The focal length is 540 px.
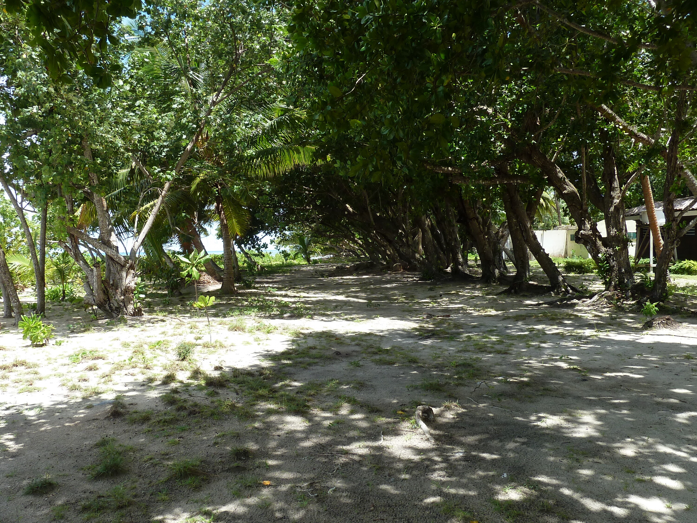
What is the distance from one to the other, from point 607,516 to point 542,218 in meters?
27.8

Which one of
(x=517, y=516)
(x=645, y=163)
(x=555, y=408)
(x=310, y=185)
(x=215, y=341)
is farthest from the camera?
(x=310, y=185)

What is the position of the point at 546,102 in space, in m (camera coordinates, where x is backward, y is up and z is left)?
(-9.76, 2.81, -3.48)

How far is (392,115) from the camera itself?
4.32 metres

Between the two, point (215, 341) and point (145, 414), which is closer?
point (145, 414)

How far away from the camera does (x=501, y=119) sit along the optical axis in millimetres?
10563

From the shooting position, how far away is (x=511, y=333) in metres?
9.21

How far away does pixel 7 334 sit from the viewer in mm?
9361

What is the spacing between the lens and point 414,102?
4.25 metres

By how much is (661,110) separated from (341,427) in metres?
9.37

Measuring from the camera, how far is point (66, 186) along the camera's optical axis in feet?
32.9

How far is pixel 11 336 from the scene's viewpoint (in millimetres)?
9164

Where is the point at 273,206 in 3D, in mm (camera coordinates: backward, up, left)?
(-20660, 2146, 2935)

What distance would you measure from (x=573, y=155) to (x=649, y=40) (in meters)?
7.33

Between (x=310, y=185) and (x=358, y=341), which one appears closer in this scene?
(x=358, y=341)

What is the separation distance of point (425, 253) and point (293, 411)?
16.9 m

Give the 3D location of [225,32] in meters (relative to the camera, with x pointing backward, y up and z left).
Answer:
(-10.92, 4.72, 2.55)

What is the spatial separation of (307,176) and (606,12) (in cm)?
1295

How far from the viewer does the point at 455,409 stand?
16.7ft

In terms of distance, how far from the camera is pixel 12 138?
9.60m

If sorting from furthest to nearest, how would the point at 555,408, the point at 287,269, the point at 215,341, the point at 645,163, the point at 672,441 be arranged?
the point at 287,269 → the point at 645,163 → the point at 215,341 → the point at 555,408 → the point at 672,441

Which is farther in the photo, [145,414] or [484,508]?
[145,414]

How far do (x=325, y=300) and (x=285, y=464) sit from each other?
11.8 metres
